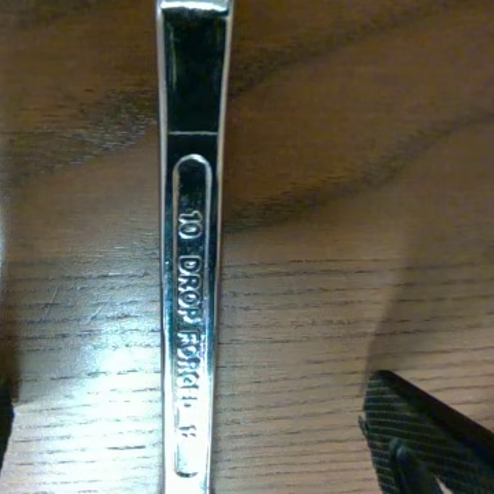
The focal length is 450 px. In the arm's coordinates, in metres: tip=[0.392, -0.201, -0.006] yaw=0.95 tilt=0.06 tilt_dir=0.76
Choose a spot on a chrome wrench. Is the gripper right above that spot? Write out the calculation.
Chrome wrench: at (190, 371)
Going straight down, the gripper lands at: (183, 408)
Gap right in the image ≈ 0.001 m
Gap up in the image ≈ 0.012 m
Image right, in the arm's axes = (cos(yaw), sin(yaw)) = (cos(0.95), sin(0.95)) = (0.582, 0.813)
Image up, in the arm's axes = (-sin(yaw), cos(yaw)) = (-0.813, 0.582)
Move = gap right * image right + gap up * image up = 0.001 * (0.582, 0.813) + 0.012 * (-0.813, 0.582) = (-0.009, 0.008) m
New position = tip + move = (0.392, -0.201) + (-0.009, 0.008) = (0.383, -0.193) m
Length of the move = sqrt((-0.009)^2 + 0.008^2) = 0.012 m
Lined up (within 0.02 m)? 0.012 < 0.02, so yes
